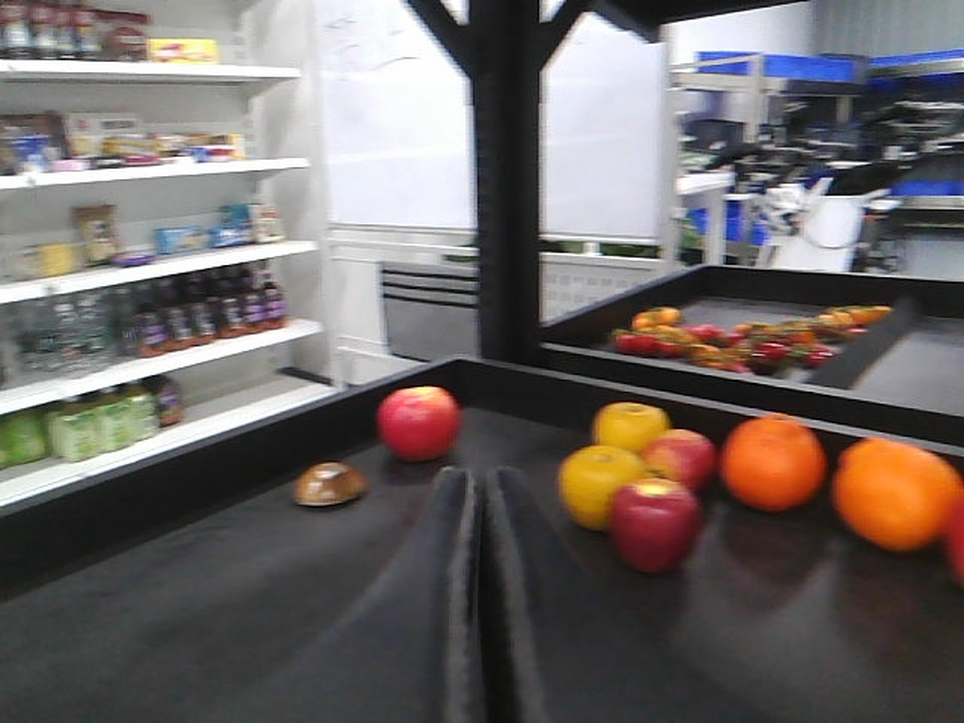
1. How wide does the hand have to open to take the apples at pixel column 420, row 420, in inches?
Around 3.9 inches.
